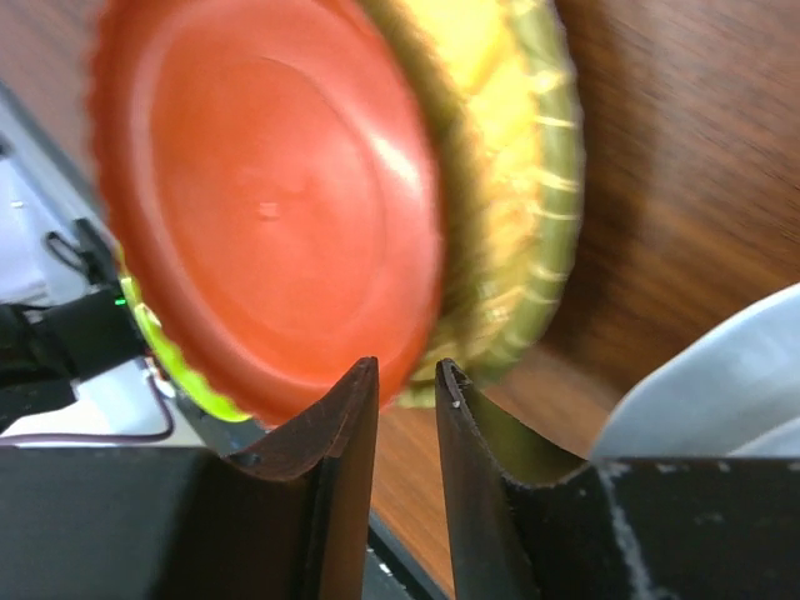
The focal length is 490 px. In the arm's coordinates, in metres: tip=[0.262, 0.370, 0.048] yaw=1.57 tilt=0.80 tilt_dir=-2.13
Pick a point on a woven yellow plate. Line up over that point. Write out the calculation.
Woven yellow plate: pixel (488, 65)
Spot straight below the gripper: (432, 349)
Offset right in the image ≈ 0.013 m
Offset up in the image ≈ 0.082 m
Image right, in the arm's axes = (cos(yaw), sin(yaw)) = (cos(1.57), sin(1.57)) = (0.001, 1.000)
Image up, in the arm's axes = (-sin(yaw), cos(yaw)) = (-1.000, 0.001)
Move = offset right × image right + offset up × image up = 0.013 × (0.001, 1.000) + 0.082 × (-1.000, 0.001) = (-0.082, 0.013) m
Target = tip + move = (0.262, 0.370) + (-0.082, 0.013) = (0.180, 0.383) m
Length of the move = √((-0.082)² + 0.013²) = 0.083 m
Lined up before the move (within 0.02 m)? 0.083 ≥ 0.02, so no
